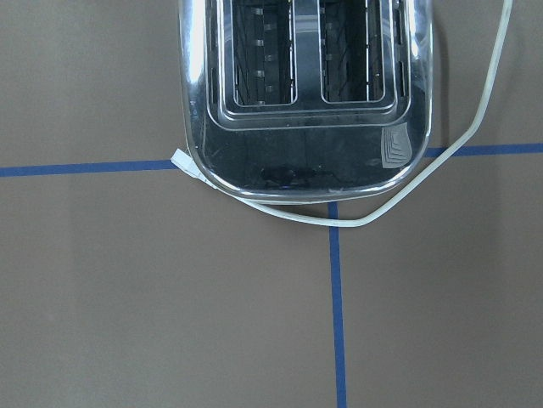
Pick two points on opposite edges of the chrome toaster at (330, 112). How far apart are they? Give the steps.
Real span ≈ 14.5 cm
Endpoints: (184, 112), (433, 112)
Apparent span = 433 − 184 = 249 px
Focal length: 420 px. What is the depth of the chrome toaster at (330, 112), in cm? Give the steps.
Depth = focal length × real span / apparent span = 420 × 14.5 / 249 = 24.5 cm
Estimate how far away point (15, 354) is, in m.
0.415
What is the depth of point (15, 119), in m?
0.423
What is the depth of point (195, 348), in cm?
41.9
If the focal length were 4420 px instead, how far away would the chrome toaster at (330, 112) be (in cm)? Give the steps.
Depth = focal length × real span / apparent span = 4420 × 14.5 / 249 = 257.4 cm
